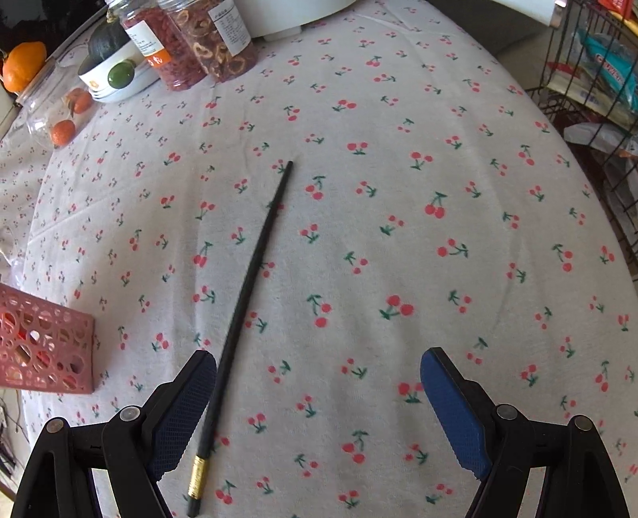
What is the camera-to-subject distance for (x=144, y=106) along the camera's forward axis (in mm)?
260

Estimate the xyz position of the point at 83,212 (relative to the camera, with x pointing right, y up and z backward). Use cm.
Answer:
(-24.7, 5.7, -23.0)

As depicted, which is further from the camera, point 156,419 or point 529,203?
point 529,203

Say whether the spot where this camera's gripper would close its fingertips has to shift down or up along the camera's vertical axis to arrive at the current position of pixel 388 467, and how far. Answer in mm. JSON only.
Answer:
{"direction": "down", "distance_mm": 66}

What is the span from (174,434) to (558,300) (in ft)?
0.619

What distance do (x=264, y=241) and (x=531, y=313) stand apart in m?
0.161

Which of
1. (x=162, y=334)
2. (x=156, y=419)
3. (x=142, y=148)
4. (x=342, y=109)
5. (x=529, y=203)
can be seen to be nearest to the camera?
(x=156, y=419)

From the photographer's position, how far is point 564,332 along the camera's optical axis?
0.396 ft

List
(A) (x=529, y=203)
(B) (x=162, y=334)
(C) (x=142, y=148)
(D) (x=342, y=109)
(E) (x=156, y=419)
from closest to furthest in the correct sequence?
(E) (x=156, y=419), (A) (x=529, y=203), (B) (x=162, y=334), (D) (x=342, y=109), (C) (x=142, y=148)

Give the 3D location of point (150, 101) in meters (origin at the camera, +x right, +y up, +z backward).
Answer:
(-0.196, 0.192, -0.261)

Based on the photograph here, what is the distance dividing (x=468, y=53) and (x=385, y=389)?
289 mm

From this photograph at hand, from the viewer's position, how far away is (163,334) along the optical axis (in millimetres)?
173

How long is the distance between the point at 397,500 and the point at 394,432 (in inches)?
1.63

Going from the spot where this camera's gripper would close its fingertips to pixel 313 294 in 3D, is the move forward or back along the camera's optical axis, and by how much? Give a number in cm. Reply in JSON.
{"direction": "forward", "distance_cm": 3.2}

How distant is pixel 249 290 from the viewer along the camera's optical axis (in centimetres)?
16.8

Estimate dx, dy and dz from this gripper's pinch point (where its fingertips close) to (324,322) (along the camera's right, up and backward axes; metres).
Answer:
(0.001, 0.007, -0.026)

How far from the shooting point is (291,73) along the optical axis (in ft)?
0.734

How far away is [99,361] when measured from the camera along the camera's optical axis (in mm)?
177

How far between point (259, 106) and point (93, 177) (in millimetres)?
203

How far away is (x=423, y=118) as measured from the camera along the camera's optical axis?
0.183m

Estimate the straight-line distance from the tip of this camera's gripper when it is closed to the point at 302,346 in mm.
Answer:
27

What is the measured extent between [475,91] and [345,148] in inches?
4.86

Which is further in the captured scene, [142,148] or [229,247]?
[142,148]

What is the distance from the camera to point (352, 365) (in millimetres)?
145

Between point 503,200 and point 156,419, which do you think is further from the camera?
point 503,200

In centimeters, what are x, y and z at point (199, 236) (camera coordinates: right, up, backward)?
(-8.3, 2.2, -19.0)

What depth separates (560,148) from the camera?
153mm
